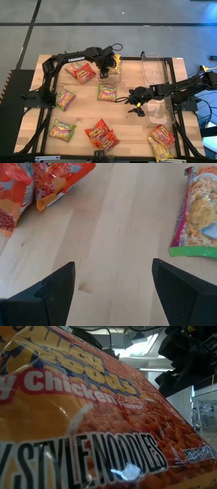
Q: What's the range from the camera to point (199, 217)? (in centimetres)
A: 18.5 cm.
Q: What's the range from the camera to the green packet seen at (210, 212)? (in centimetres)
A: 17.9 cm.
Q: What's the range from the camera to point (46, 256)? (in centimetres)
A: 21.0 cm.
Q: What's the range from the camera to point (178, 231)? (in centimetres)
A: 20.4 cm.
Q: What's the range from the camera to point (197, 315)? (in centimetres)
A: 6.7 cm.
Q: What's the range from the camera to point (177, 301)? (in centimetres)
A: 7.9 cm.
